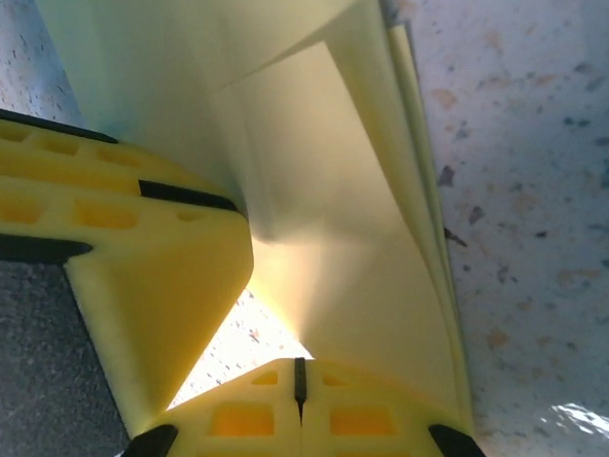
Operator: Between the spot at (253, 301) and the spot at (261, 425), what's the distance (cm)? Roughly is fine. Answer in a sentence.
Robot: The segment joining the spot at (253, 301) and the spot at (261, 425) has a length of 4 cm.
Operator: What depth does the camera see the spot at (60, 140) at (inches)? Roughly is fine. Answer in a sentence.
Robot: The z-distance from the camera to the spot at (60, 140) is 3 in.
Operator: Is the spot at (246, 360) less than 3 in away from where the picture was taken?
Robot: Nope.
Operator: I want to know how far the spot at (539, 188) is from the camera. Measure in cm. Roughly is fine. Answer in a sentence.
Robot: The estimated depth of the spot at (539, 188) from the camera is 5 cm.
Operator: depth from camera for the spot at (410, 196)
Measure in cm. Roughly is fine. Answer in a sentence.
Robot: Seen from the camera, the spot at (410, 196) lies at a depth of 7 cm.
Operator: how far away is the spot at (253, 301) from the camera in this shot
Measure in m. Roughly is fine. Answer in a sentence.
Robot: The spot at (253, 301) appears at a camera distance of 0.11 m.
